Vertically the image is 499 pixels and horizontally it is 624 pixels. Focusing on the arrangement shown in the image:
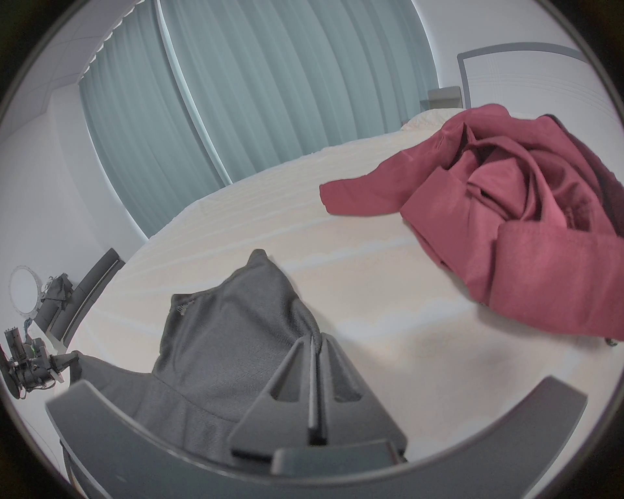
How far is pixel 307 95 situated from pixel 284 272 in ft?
4.23

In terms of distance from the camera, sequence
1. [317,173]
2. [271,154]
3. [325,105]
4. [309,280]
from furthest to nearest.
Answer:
[271,154]
[325,105]
[317,173]
[309,280]

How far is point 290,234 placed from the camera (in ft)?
0.73

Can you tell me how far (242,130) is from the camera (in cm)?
105.6

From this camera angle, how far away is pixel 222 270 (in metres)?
0.21

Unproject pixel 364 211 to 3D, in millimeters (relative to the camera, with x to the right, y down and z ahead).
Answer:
(63, -45, 194)

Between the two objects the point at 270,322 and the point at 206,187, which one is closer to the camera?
the point at 270,322

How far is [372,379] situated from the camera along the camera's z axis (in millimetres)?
76

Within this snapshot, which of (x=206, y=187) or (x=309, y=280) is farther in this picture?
(x=206, y=187)

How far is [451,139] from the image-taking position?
12.5cm

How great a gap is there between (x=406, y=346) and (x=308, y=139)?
128.7 centimetres

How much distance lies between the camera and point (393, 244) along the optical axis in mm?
149

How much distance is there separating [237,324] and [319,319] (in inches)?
2.59

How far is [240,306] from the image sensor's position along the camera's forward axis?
0.13m

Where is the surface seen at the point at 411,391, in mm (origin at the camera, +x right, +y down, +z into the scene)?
(52, 74, 63)

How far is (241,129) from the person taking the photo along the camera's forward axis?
3.446 ft

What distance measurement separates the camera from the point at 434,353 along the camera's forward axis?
0.07m

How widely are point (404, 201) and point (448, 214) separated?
0.07 m

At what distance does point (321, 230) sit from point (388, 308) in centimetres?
12.6

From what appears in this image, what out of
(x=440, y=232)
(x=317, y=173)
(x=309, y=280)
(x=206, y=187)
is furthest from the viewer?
(x=206, y=187)

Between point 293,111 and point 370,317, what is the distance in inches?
52.14

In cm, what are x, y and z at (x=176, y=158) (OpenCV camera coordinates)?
(-125.9, -85.0, 118.3)

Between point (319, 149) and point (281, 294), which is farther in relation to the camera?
point (319, 149)
